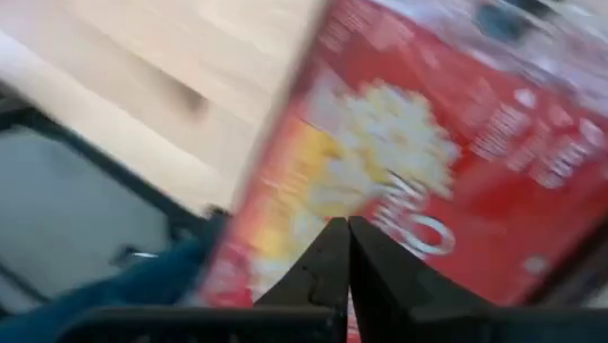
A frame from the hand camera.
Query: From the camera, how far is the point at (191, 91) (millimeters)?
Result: 265 millimeters
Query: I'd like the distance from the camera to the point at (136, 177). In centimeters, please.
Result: 30.6 centimeters
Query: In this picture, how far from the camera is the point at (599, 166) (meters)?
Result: 0.175 meters
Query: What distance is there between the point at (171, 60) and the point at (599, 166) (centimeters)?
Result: 26.4 centimeters
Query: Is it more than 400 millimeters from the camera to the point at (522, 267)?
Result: No
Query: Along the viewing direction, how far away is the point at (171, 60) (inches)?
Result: 10.3 inches
